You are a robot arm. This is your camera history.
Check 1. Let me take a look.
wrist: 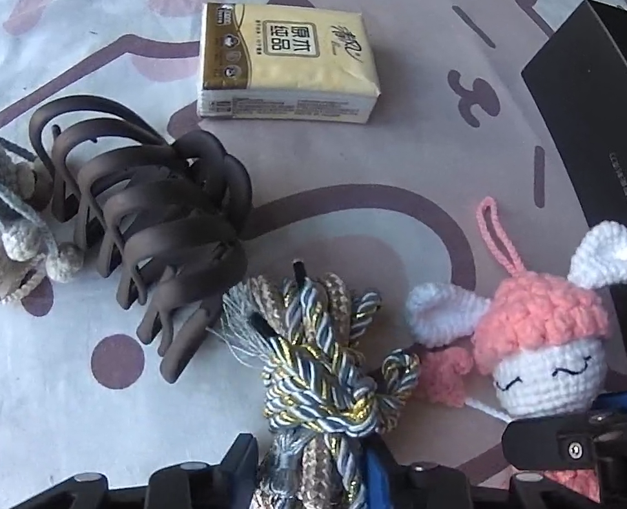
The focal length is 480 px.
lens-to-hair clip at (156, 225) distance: 12.5 cm.
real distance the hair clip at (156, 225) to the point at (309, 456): 7.7 cm.
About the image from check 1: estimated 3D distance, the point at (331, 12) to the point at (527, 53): 13.4 cm.
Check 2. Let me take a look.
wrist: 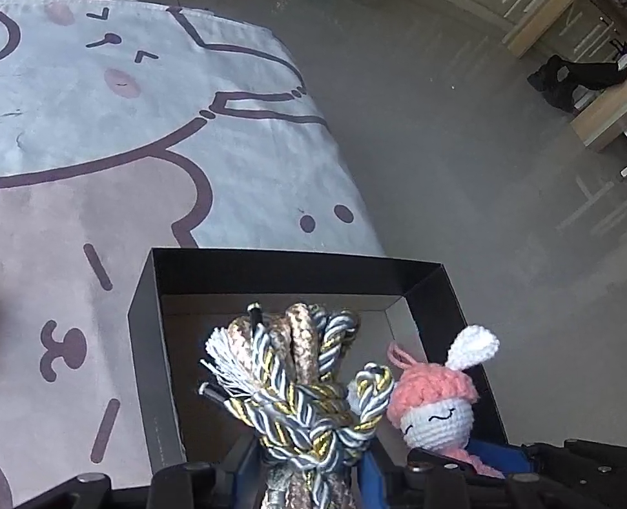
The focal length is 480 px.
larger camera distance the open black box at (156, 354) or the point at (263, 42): The point at (263, 42).
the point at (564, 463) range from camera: 20.8 cm.
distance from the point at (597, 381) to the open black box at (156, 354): 86.9 cm.
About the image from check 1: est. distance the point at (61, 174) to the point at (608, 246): 19.9 cm.
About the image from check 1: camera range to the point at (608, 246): 16.4 cm.
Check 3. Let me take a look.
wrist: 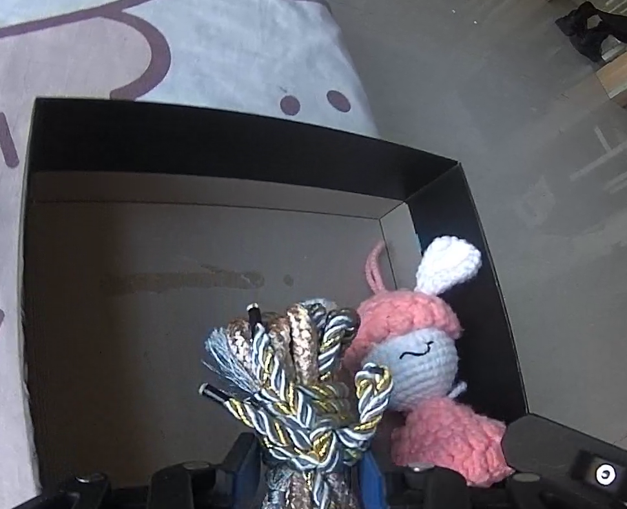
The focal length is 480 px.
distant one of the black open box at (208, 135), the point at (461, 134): The point at (461, 134).
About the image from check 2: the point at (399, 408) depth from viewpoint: 27.1 cm.
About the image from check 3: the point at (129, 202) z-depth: 20.9 cm.
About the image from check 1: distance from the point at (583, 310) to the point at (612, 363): 7.9 cm.
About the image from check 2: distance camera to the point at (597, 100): 155.9 cm.
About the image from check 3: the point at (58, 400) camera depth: 16.1 cm.
